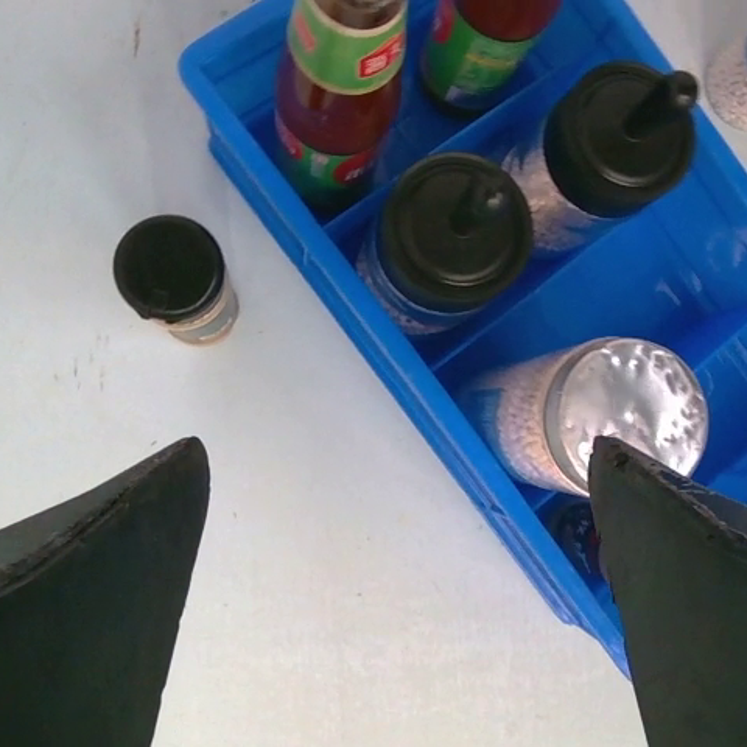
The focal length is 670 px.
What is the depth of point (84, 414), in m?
0.341
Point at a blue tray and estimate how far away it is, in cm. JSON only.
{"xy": [696, 280], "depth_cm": 39.2}
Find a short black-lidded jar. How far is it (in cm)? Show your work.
Location: (170, 268)
Opposite edges: (124, 299), (225, 265)
Size in pixels = √((225 − 124)² + (299 − 265)²) = 107 px
Actual size ≈ 3.9 cm
Distance = focal length × actual size ÷ size in pixels = 670 × 3.9 ÷ 107 = 24.4 cm
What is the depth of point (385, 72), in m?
0.239
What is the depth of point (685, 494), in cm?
10.6
